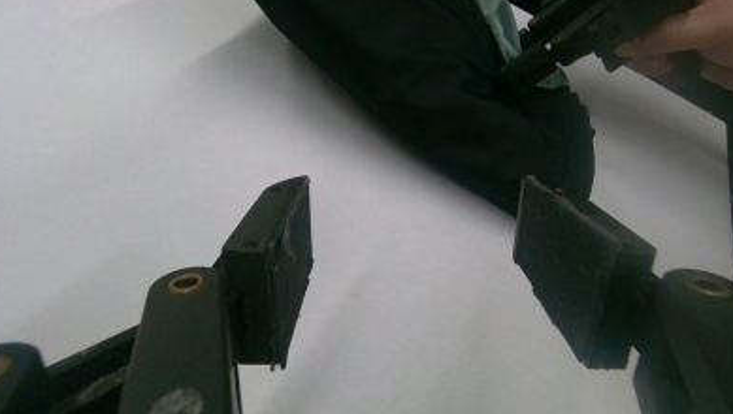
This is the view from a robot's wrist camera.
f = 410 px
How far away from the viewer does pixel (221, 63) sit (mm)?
Roughly 245 mm from the viewpoint.
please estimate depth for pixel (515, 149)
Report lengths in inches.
9.1 in or so.
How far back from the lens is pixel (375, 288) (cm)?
Roughly 19.1 cm.
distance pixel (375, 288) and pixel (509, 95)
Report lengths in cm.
Straight line: 16.8 cm.
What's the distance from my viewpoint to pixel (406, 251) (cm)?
Roughly 20.7 cm.
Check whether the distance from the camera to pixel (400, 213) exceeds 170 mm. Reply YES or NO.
YES
